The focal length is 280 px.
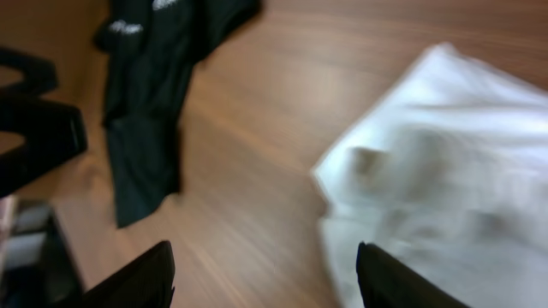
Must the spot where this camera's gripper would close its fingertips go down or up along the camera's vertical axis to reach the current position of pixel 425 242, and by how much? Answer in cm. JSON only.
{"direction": "down", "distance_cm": 2.4}

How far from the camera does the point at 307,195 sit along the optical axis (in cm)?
24.3

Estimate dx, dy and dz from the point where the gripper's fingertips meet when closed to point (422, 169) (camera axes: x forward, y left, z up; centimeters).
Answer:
(9.1, -10.2, 2.4)

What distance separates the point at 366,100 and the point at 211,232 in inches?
8.54

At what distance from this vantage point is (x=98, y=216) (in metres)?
0.510

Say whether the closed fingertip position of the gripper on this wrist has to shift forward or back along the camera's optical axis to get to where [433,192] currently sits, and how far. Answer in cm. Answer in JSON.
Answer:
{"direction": "forward", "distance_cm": 8.7}

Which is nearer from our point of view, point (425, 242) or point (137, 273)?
point (137, 273)

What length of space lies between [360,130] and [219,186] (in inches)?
6.66

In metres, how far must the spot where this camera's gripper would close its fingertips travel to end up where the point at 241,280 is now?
0.210

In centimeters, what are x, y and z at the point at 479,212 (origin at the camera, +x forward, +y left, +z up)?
(16.7, -12.7, -3.6)

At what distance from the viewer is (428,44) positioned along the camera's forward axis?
0.636ft

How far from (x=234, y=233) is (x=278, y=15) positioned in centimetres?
22.9

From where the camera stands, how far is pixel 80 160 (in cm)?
59.3

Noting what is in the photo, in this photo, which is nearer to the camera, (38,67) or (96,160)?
(38,67)

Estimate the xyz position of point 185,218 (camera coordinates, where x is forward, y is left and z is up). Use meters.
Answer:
(0.346, 0.107, -0.082)

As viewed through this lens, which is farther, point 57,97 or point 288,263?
point 57,97

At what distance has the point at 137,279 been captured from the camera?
68 mm

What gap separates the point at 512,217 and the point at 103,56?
0.665 metres

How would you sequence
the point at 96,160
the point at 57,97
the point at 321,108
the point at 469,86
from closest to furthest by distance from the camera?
1. the point at 469,86
2. the point at 321,108
3. the point at 96,160
4. the point at 57,97

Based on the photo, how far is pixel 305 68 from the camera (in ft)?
0.839

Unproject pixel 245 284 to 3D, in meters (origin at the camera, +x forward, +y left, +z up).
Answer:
(0.278, 0.026, -0.132)

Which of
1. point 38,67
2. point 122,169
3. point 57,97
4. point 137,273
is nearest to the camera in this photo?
point 137,273

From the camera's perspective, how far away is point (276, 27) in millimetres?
282

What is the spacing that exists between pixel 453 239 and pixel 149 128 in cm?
34.4

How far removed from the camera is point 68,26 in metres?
0.561

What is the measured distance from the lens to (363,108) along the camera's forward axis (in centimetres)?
21.9

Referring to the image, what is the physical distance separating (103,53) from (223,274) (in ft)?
1.691
